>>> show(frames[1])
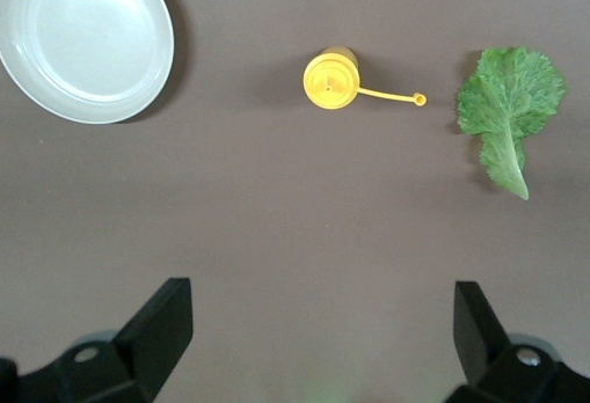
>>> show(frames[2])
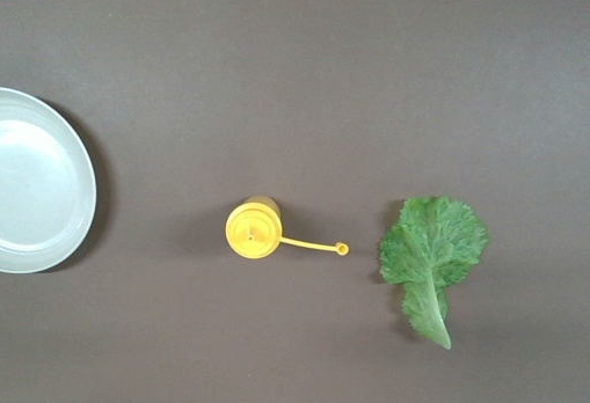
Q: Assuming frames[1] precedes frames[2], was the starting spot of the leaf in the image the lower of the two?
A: no
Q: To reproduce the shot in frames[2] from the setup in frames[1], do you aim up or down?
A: up
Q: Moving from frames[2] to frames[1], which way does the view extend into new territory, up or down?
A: down
